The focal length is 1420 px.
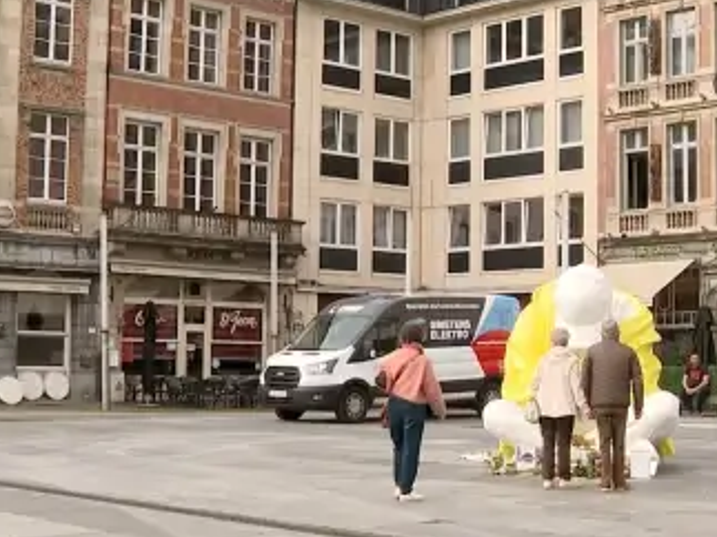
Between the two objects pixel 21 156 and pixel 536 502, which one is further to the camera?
pixel 21 156

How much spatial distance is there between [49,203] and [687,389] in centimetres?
1747

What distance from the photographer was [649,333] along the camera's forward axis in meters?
15.5

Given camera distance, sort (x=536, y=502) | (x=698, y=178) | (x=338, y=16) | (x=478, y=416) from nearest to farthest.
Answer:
(x=536, y=502), (x=478, y=416), (x=698, y=178), (x=338, y=16)

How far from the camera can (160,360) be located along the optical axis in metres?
39.1

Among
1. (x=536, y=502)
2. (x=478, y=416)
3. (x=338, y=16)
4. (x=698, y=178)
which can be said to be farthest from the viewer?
(x=338, y=16)

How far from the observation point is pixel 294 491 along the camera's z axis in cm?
1352

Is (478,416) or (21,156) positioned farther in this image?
(21,156)

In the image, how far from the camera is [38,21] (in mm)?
38199

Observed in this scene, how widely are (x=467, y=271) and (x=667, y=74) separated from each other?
30.1ft

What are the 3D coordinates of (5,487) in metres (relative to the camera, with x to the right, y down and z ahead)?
(-3.35, 2.10, 14.25)

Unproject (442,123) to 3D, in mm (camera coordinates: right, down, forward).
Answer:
(2620, -4504, 44059)

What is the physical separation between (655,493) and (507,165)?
96.4 feet

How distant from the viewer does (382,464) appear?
16638mm

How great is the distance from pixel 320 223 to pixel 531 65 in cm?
775

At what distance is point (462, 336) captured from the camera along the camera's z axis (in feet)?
96.1

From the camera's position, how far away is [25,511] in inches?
476

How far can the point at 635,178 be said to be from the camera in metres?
38.0

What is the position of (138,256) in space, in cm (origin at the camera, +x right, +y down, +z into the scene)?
(-573, -32, 3868)

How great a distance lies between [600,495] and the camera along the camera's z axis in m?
13.0

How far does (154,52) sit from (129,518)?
97.6 ft

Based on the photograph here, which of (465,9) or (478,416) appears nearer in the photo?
(478,416)

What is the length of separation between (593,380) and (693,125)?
25.1m
